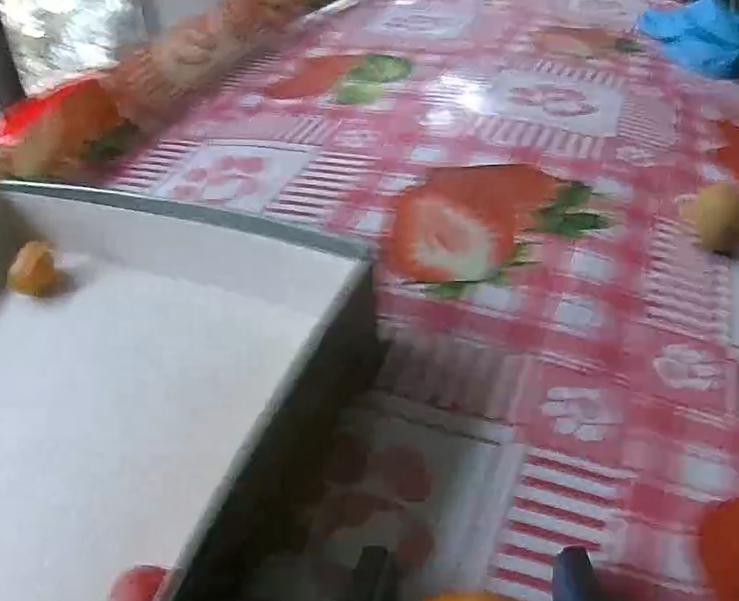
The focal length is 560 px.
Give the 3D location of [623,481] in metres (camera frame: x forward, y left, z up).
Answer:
(0.129, -0.065, -0.046)

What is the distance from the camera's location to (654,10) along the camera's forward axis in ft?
1.382

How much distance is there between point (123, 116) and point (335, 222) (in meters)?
0.190

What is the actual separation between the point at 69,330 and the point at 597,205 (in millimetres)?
210

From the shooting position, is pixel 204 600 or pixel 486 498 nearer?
pixel 204 600

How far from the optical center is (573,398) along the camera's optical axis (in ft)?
0.490

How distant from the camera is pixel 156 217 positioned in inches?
7.31

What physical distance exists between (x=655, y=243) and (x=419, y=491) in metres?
0.134

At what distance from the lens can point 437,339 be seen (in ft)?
0.560

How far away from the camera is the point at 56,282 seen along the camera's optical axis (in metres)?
0.214

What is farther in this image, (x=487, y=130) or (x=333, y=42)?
(x=333, y=42)

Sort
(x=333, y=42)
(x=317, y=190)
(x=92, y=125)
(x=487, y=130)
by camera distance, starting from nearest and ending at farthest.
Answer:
(x=317, y=190) → (x=487, y=130) → (x=92, y=125) → (x=333, y=42)

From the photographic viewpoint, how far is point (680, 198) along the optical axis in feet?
0.707

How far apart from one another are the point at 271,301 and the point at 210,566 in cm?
9.2

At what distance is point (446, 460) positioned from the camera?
0.141 m

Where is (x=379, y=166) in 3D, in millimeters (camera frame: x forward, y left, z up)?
(247, -3, 60)

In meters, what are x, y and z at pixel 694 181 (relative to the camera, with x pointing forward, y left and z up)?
(0.225, -0.145, 0.062)

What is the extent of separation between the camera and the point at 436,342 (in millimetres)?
170

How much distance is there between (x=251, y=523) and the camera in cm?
11.6

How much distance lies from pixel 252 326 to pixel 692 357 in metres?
0.139

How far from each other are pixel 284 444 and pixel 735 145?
0.276m

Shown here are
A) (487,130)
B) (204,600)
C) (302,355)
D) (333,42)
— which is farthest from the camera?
(333,42)

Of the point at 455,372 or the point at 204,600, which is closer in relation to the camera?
the point at 204,600
